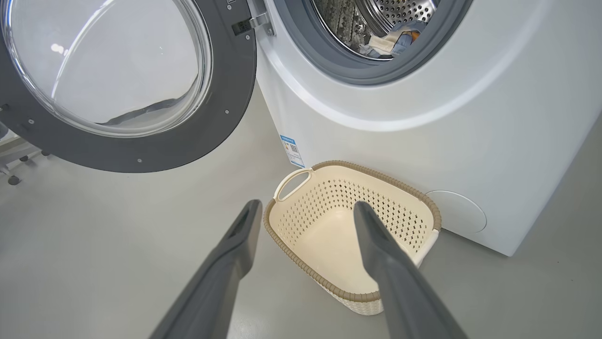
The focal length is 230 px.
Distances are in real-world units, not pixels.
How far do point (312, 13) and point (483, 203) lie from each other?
428 mm

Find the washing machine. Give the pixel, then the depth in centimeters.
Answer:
[423, 122], 32.7 centimeters

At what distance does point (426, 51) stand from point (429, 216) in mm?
238

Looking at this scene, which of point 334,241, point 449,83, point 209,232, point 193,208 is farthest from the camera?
point 193,208

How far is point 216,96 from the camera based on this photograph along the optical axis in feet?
1.50

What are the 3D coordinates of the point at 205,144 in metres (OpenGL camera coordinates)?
(-0.207, 0.054, -0.498)

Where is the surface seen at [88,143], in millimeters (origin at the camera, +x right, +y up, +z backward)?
(-375, 45, -395)

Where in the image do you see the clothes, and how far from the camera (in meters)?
(393, 40), 0.397 meters

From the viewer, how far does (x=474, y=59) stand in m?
0.25

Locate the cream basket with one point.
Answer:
(347, 226)

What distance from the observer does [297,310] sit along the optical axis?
414 millimetres

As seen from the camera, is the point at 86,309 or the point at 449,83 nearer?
the point at 449,83

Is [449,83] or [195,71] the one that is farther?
[195,71]

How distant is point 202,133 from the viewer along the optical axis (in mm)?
480

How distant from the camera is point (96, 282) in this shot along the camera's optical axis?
0.60m

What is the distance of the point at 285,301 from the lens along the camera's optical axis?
433 millimetres

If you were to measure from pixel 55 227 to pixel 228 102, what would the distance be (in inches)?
39.55

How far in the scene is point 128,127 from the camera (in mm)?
405

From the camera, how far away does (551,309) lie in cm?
31.0

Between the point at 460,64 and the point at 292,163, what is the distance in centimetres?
51.8
